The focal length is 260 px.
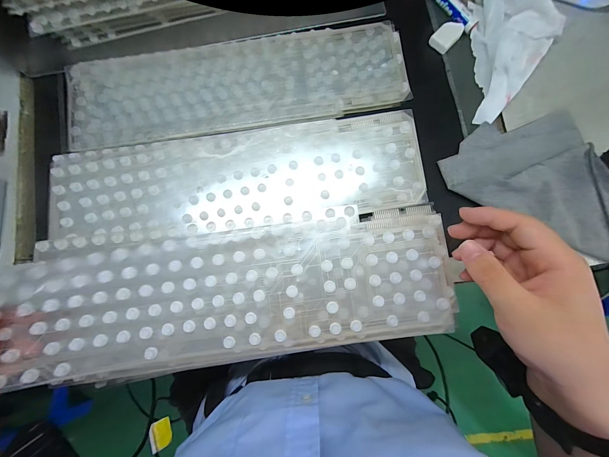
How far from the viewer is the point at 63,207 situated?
0.290 metres

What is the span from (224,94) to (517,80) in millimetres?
360

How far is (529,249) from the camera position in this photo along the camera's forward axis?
193mm

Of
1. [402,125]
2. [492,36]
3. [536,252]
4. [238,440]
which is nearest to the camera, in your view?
[536,252]

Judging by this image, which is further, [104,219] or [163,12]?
[163,12]

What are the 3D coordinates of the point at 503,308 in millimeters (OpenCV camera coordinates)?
(142, 57, 185)

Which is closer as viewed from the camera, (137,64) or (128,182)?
(128,182)

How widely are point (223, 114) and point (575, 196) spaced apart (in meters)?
0.416

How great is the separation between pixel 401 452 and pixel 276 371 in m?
0.159

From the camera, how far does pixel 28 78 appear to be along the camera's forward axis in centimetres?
34.4

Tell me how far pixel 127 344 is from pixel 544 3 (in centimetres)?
57.3

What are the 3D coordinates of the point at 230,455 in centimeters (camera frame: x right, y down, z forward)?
(-5.8, 17.9, 20.4)

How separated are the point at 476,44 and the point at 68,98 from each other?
20.49 inches

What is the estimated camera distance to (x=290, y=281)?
0.816 ft

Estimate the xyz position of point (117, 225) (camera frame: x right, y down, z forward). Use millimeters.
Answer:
(-205, -4, 285)

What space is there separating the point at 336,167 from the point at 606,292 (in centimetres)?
66.0

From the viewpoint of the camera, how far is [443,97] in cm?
32.1

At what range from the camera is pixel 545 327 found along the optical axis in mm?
172

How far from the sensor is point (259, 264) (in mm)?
244

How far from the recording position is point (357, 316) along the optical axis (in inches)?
9.35

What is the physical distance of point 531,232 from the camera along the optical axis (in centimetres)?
19.2

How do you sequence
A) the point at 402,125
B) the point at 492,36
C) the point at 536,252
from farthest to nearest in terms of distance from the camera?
the point at 492,36
the point at 402,125
the point at 536,252

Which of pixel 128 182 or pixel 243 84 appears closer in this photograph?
pixel 128 182
